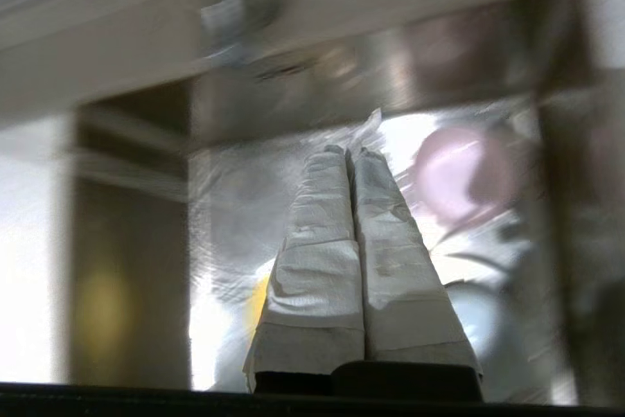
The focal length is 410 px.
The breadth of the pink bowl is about 10.5 cm.
